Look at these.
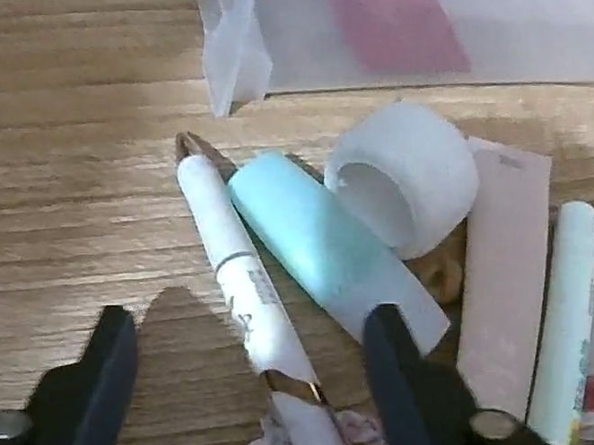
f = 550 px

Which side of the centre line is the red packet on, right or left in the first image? Right.
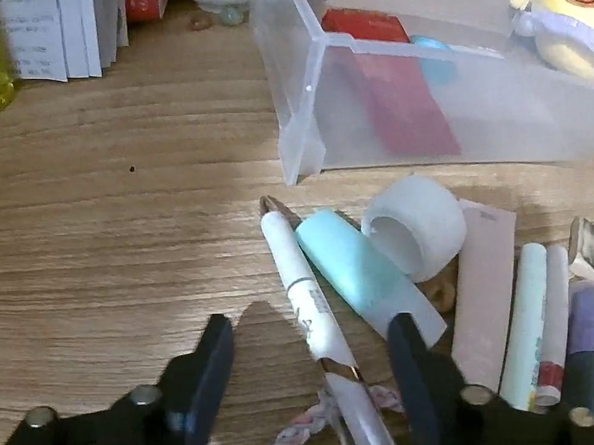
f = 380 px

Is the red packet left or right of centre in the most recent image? Right.
